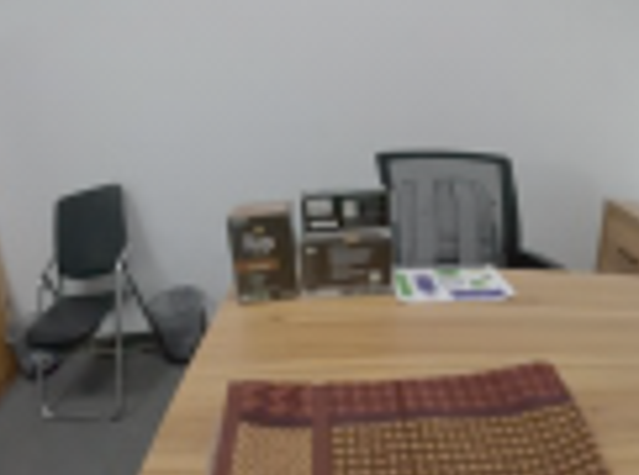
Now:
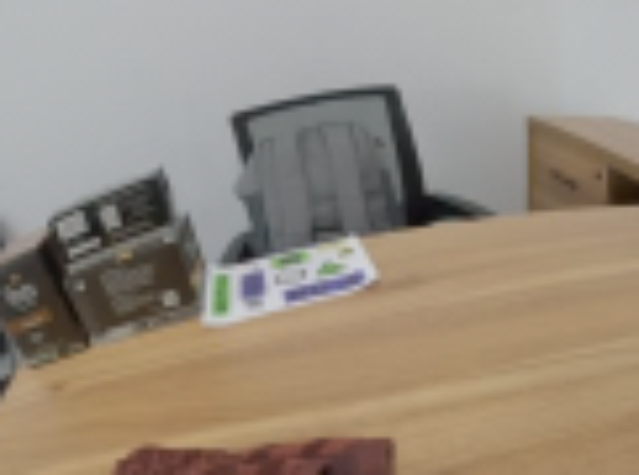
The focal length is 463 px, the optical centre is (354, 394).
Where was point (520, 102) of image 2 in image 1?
[599, 184]
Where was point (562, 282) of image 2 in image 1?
[627, 317]
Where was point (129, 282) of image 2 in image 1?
[349, 258]
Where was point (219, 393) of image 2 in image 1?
[422, 338]
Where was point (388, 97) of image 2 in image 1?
[502, 165]
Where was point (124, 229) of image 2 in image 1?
[357, 220]
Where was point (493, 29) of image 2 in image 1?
[586, 115]
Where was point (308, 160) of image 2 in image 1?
[440, 205]
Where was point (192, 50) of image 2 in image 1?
[335, 84]
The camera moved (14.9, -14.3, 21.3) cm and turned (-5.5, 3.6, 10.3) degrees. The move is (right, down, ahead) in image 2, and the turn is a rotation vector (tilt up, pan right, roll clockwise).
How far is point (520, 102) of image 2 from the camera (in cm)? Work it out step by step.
Same point in image 1: (599, 184)
Lens distortion: too large to triangulate
Depth by eye ≈ 144.6 cm
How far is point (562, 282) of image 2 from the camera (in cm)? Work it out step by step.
Same point in image 1: (627, 317)
Lens distortion: too large to triangulate
Depth by eye ≈ 44.8 cm
